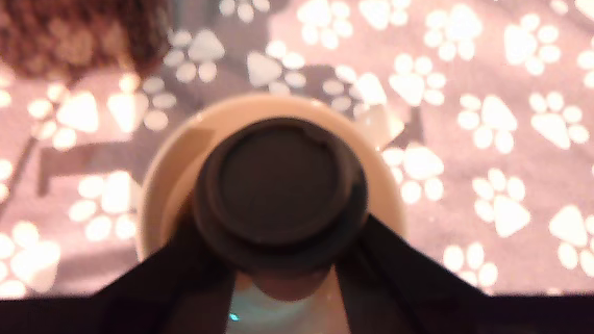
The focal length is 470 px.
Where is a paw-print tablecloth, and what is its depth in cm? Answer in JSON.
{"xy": [468, 75], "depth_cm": 26.1}
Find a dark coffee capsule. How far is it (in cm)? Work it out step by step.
Pixel: (280, 196)
Opposite edges: (230, 263), (332, 132)
Size in the image = √((332 - 230)² + (263 - 132)²) = 166 px
True size ≈ 3.3 cm
Depth = focal length · true size / size in the image = 470 · 3.3 / 166 = 9.3 cm
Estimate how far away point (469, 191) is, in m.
0.232
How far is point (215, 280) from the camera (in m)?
0.097
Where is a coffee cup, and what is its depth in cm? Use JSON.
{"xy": [162, 196], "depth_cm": 15.3}
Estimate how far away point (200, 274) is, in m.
0.087
